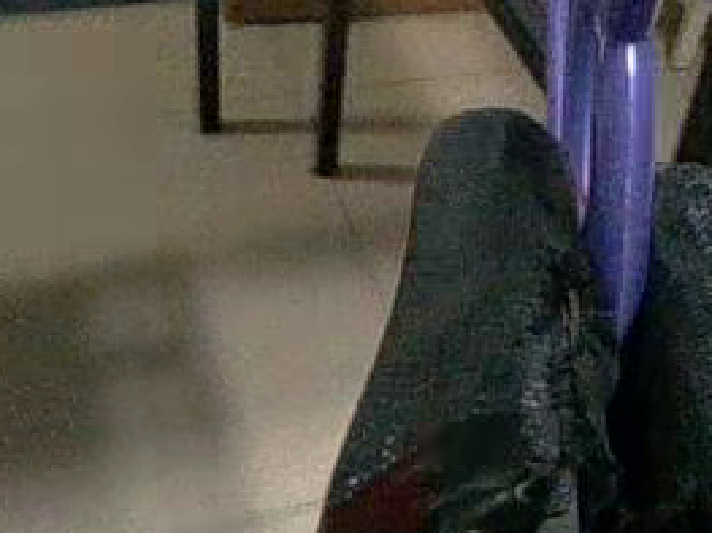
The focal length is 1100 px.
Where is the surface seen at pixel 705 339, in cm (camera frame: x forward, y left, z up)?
(6.7, -2.2, -0.5)

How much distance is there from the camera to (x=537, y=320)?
65 millimetres

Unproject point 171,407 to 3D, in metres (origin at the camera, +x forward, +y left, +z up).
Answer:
(1.056, 0.163, -0.124)

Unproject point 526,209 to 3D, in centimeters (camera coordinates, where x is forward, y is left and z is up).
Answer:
(7.4, -1.2, 0.4)

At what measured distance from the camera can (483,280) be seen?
0.226 feet

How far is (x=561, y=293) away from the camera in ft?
0.222

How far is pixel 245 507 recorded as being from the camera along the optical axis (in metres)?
0.994

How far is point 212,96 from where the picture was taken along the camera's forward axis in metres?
1.280

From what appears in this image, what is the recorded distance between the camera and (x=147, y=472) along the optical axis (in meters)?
1.014

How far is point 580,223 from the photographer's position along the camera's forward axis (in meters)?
0.076

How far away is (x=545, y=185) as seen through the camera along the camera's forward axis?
0.077 metres

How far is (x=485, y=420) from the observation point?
6.1 centimetres

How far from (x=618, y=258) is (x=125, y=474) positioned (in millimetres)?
977
